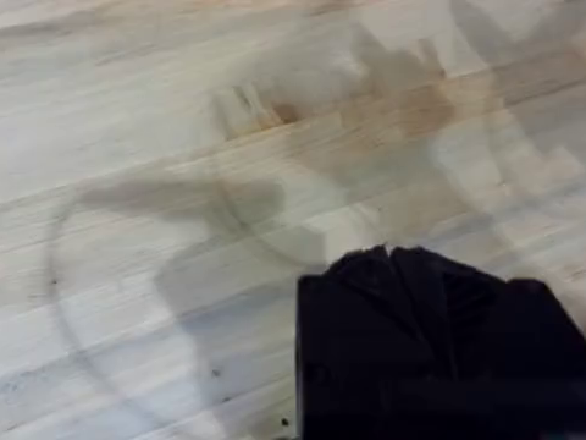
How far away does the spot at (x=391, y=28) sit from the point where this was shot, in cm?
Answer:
About 44.8 centimetres.
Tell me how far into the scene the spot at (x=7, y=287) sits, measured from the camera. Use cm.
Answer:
About 36.7 centimetres.
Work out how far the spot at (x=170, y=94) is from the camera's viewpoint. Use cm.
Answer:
About 39.8 centimetres.
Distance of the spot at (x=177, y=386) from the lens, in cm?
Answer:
About 39.9 centimetres.
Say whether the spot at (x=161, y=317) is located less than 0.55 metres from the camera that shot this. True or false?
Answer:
True.
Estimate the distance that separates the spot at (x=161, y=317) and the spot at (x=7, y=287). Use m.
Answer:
About 0.128 metres.
